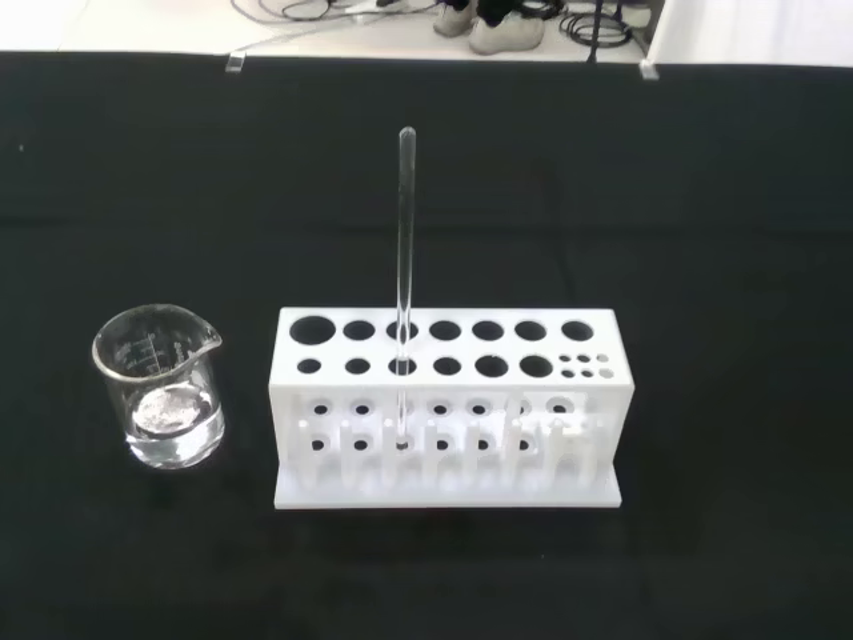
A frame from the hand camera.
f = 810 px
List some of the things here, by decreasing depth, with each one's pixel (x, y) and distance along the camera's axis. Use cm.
glass beaker: [153, 362]; 56.0 cm
white test tube rack: [493, 407]; 51.8 cm

